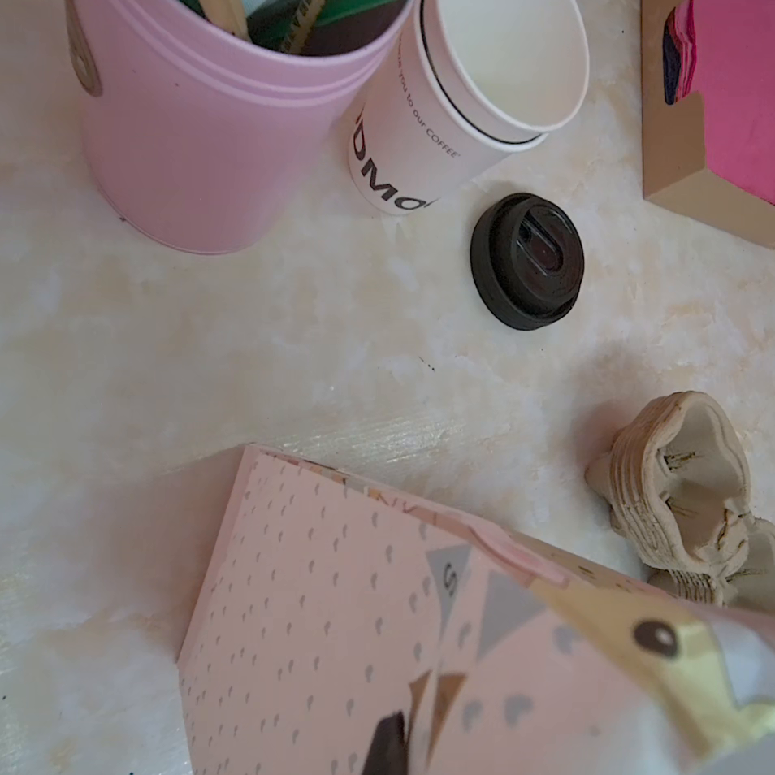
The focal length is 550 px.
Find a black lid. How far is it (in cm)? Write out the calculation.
Location: (526, 250)
Endpoints: (498, 202), (556, 319)
Apparent size = sqrt((556 - 498)^2 + (319 - 202)^2) = 131 px
Actual size: about 8.6 cm
Distance = focal length * actual size / apparent size = 550 * 8.6 / 131 = 36.1 cm
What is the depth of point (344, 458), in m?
0.329
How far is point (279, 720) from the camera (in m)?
0.157
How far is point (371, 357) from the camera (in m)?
0.342
